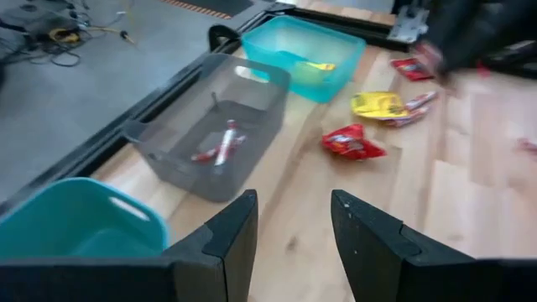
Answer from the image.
As seen from the camera, a string stretched from the gripper to the red candy packet @ [346, 142] would run in which direction, right or left? Right
To set a cup down right next to the teal bin @ [80, 219], which side of the image should it go on, right or left? Left
